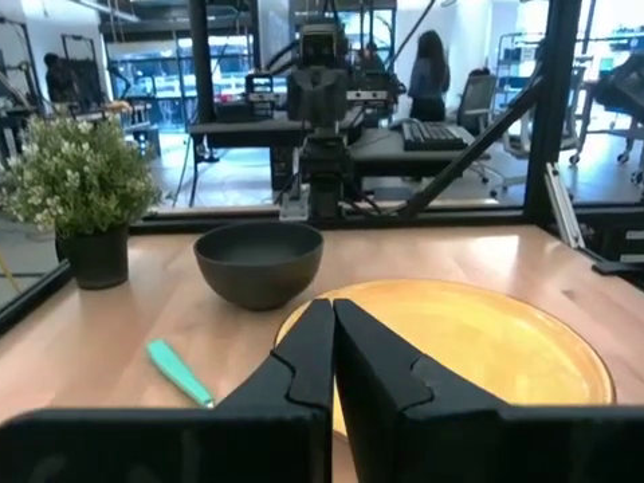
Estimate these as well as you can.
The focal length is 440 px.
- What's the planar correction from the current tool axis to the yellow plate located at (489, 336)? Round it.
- Move the gripper 17 centimetres right and 17 centimetres down.
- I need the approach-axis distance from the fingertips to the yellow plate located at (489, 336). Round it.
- I'd say 26 centimetres.
